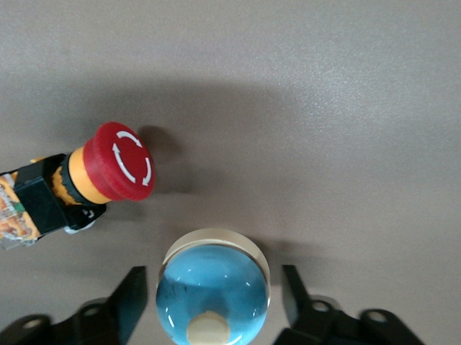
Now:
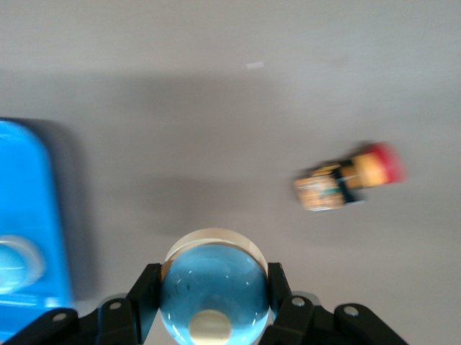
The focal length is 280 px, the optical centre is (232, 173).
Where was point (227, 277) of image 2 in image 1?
moved
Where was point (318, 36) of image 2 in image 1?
out of view
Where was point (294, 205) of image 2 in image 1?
hidden
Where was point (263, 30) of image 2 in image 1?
out of view
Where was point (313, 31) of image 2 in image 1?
out of view
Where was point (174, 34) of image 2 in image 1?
out of view
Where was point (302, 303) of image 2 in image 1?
on the gripper
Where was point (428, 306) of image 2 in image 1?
out of view
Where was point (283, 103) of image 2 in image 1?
out of view
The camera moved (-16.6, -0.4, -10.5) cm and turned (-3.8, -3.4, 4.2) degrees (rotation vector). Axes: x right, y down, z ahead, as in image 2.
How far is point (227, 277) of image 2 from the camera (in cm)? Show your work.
In image 1: it moved, so can't triangulate
Depth ≈ 13.4 cm
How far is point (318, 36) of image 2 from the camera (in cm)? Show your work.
In image 1: out of view, so can't triangulate
Depth ≈ 22.6 cm
